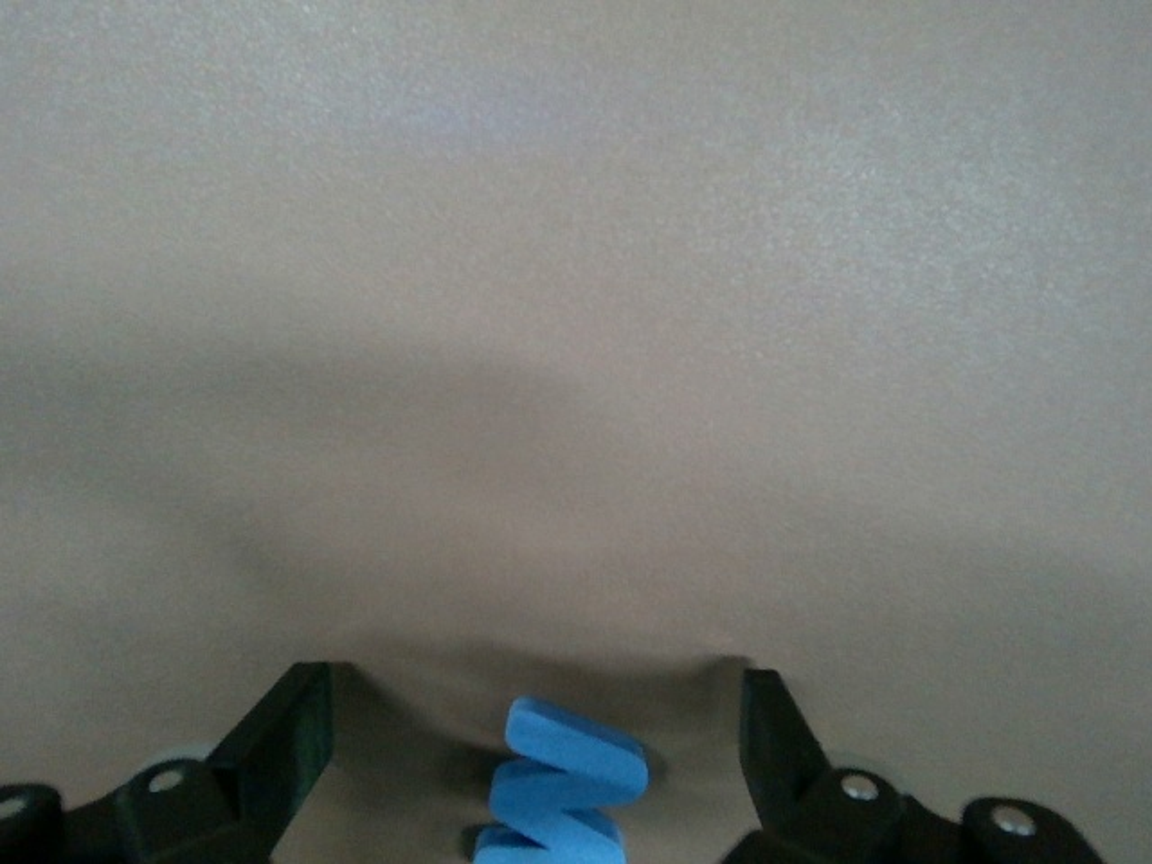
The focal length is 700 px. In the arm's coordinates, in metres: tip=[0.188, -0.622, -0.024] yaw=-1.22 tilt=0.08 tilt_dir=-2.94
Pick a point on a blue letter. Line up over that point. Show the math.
Blue letter: at (567, 776)
Going straight down, the gripper lands at: (537, 703)
Error right in the image ~ 0.008 m
Error up in the image ~ 0.001 m
Image right, in the arm's axes = (cos(yaw), sin(yaw)) = (cos(-1.22), sin(-1.22)) = (0.344, -0.939)
Image up, in the arm's axes = (-sin(yaw), cos(yaw)) = (0.939, 0.344)
Move = error right * image right + error up * image up = 0.008 * (0.344, -0.939) + 0.001 * (0.939, 0.344) = (0.004, -0.007) m
Goal = tip + move = (0.188, -0.622) + (0.004, -0.007) = (0.192, -0.629) m
Distance to move = sqrt(0.004**2 + (-0.007)**2) = 0.008 m
Lined up already (within 0.02 m)? 0.008 < 0.02, so yes
